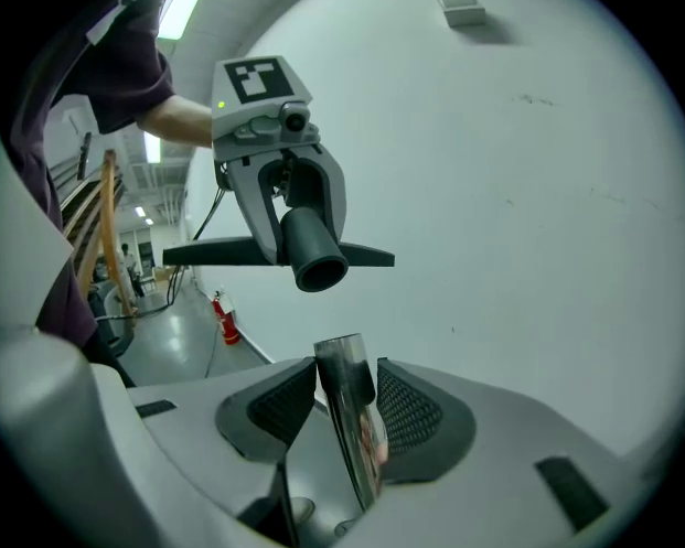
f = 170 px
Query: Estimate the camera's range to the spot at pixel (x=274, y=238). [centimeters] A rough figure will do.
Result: 12
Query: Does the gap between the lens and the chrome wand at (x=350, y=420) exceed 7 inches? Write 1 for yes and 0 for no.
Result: 0
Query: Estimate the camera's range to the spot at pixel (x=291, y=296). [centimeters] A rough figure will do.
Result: 56
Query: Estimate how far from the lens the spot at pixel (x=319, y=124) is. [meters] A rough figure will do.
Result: 0.35
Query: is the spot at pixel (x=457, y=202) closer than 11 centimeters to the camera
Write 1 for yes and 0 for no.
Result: 0
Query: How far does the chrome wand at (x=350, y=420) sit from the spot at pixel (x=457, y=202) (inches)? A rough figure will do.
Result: 13
